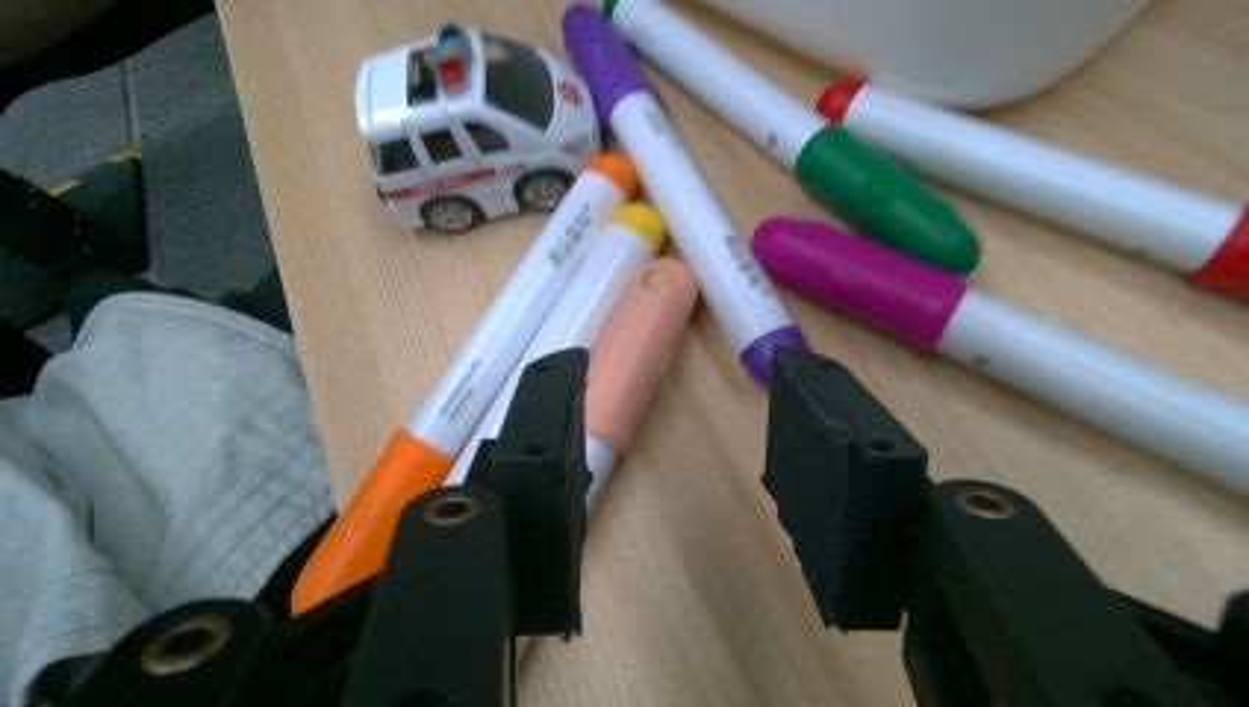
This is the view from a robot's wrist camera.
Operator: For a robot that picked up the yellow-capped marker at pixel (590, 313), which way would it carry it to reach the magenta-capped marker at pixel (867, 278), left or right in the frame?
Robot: right
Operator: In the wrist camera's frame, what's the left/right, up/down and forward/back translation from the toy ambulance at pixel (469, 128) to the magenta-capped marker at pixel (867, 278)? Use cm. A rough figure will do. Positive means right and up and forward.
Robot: [9, -4, -2]
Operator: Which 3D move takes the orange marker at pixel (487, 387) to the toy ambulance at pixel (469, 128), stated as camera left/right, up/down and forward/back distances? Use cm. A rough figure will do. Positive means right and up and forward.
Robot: [-1, 6, 1]
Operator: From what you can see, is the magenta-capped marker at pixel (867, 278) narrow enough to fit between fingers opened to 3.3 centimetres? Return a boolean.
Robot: true
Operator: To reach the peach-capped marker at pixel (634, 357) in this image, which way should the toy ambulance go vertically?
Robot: down
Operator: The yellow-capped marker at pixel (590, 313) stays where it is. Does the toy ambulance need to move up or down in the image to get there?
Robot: down
